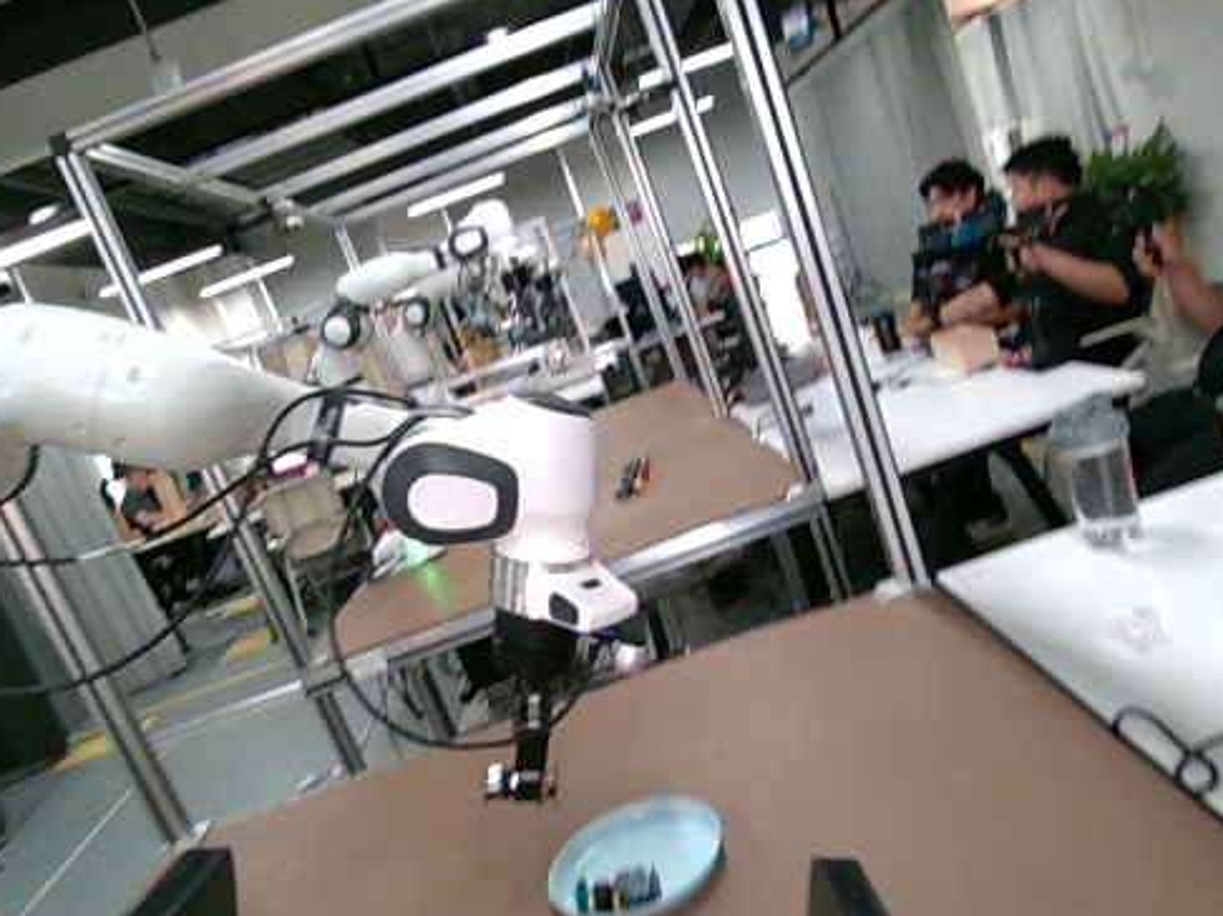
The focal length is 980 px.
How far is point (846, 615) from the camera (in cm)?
142.4
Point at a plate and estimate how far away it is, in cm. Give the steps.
Location: (670, 834)
Endpoints: (547, 885), (720, 842)
Size in the image = sqrt((720 - 547)^2 + (885 - 842)^2) = 178 px
Physical size: about 18.2 cm
Depth = focal length * physical size / size in the image = 980 * 18.2 / 178 = 100.2 cm
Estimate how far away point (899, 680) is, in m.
1.182
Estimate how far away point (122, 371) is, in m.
0.661
